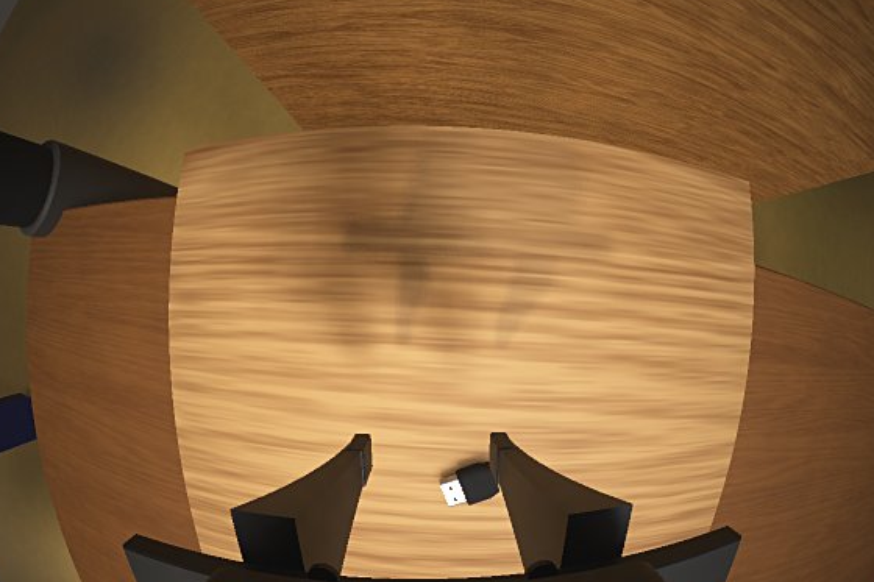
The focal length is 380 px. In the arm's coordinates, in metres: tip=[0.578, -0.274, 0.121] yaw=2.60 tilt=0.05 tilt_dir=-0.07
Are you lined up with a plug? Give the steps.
Plug: at (470, 484)
Where the gripper would land: (435, 401)
Error right in the picture ≈ 0.019 m
Error up in the picture ≈ -0.045 m
Picture right, in the arm's axes = (cos(yaw), sin(yaw)) = (cos(2.60), sin(2.60)) = (-0.857, 0.516)
Picture up, in the arm's axes = (-sin(yaw), cos(yaw)) = (-0.516, -0.857)
Move = error right × picture right + error up × picture up = 0.019 × (-0.857, 0.516) + (-0.045) × (-0.516, -0.857) = (0.007, 0.048) m
Target = tip + move = (0.578, -0.274) + (0.007, 0.048) = (0.585, -0.226) m
Length of the move = √(0.007² + 0.048²) = 0.049 m
Lined up (within 0.02 m)? 0.049 ≥ 0.02, so no
